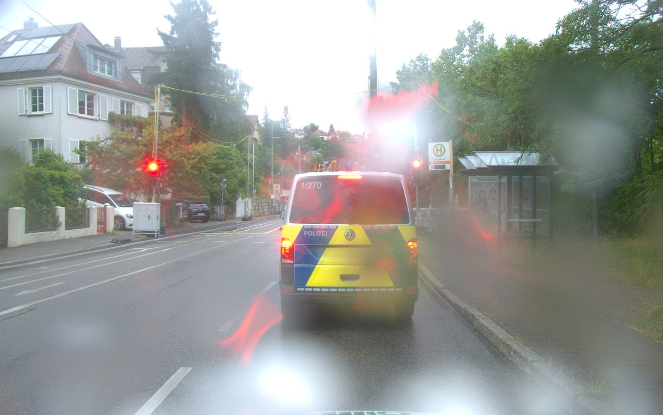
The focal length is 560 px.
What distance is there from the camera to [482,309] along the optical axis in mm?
7686

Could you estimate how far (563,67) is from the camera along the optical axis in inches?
494

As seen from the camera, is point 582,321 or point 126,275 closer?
point 582,321

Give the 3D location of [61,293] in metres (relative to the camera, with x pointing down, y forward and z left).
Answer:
(1.41, 9.19, 4.53)

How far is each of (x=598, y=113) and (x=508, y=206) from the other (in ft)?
20.1

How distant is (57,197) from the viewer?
19.8 metres

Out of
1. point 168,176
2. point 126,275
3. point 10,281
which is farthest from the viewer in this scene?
point 168,176

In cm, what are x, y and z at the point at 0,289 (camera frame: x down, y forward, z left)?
(137, 938, 565)

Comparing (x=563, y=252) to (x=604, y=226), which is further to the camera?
(x=604, y=226)

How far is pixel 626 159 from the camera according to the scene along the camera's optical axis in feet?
63.2

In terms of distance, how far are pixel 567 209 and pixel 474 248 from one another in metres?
7.27

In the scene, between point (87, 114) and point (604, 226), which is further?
point (87, 114)

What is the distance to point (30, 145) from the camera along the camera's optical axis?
113 feet

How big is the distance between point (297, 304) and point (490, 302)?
3.13m

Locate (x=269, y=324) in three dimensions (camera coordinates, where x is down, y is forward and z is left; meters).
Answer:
(1.44, 6.99, 0.85)

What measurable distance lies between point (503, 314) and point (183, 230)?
23.0 meters

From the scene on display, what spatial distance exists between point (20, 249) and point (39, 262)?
390cm

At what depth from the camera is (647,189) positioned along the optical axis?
630 inches

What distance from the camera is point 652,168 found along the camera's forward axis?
17367 mm

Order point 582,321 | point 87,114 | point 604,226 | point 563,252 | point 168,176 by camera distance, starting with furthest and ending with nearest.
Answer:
point 87,114 → point 168,176 → point 604,226 → point 563,252 → point 582,321

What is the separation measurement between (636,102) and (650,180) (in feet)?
25.2

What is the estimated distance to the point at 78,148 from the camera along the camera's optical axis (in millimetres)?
34797

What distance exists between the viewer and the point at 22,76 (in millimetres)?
33970
